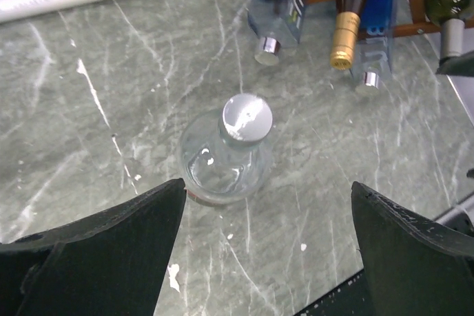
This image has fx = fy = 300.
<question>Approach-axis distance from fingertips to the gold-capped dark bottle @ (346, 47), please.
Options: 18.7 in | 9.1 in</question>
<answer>9.1 in</answer>
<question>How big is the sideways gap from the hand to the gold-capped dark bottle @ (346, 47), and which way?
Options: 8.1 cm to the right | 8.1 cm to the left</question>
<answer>8.1 cm to the right</answer>
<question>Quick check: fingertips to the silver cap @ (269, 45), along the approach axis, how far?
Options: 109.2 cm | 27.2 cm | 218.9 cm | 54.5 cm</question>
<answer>27.2 cm</answer>
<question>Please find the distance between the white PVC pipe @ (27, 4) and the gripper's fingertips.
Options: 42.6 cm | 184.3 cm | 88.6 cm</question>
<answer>42.6 cm</answer>
